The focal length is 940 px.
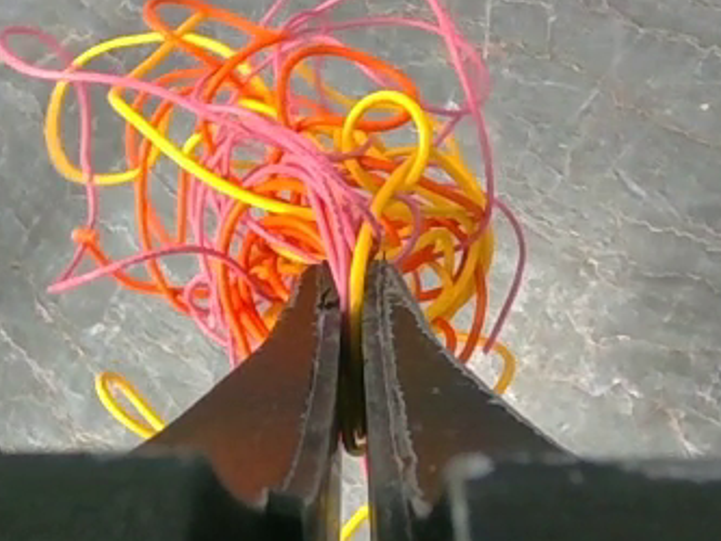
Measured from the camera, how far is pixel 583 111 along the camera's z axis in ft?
1.17

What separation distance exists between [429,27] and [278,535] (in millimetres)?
368

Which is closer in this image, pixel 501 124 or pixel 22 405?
pixel 501 124

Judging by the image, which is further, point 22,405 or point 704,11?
point 22,405

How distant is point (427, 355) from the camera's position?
105 mm

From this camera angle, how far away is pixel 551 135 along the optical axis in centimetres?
36.1

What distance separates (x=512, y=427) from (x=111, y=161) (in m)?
0.42

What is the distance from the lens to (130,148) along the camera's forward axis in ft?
1.55

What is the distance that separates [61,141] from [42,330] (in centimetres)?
10.0

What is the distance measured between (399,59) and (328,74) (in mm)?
35

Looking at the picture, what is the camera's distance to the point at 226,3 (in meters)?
0.46

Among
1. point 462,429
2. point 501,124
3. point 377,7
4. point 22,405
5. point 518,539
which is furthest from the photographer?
point 22,405

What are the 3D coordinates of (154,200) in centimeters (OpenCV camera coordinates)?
(-10.1, -3.5, 45.8)

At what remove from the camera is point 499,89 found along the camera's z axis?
374 millimetres

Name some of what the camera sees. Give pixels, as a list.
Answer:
- cables [286,163]

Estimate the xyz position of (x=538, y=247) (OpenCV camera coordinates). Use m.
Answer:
(0.068, -0.009, 0.357)

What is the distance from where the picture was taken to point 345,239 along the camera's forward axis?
5.64 inches

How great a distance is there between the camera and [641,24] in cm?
34.8
